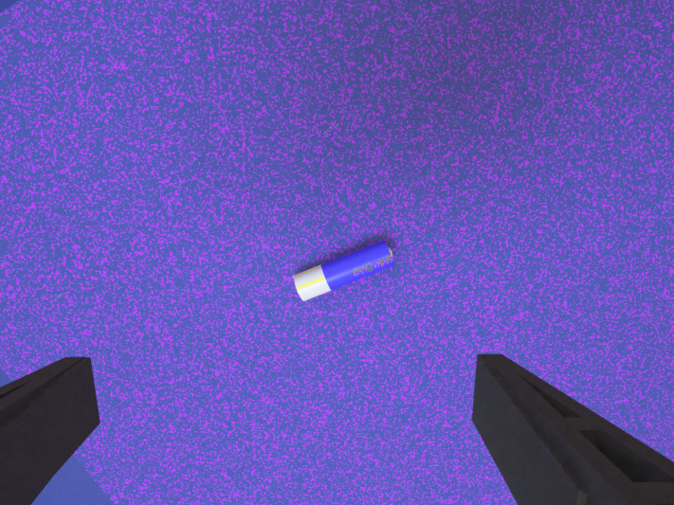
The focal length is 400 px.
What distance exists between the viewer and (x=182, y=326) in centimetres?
21.7

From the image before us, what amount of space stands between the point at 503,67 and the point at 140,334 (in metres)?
0.23

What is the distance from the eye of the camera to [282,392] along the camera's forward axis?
226mm

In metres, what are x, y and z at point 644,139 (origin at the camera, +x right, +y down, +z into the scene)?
(0.157, -0.057, 0.206)

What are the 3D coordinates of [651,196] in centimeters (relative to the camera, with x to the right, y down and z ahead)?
(16.5, -2.9, 21.1)

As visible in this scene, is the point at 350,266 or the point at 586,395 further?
the point at 586,395

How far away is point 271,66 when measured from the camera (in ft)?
0.64

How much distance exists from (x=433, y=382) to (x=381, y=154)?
0.423 ft

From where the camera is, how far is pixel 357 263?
0.20 meters

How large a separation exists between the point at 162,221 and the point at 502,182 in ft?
0.58

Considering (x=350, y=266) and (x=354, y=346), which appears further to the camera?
(x=354, y=346)

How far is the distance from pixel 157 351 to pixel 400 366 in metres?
0.13

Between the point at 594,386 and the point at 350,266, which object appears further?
the point at 594,386

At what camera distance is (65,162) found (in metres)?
0.20

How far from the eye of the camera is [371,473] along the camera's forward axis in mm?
237

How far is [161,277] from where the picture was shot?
0.21 meters

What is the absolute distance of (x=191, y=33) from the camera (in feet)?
0.62
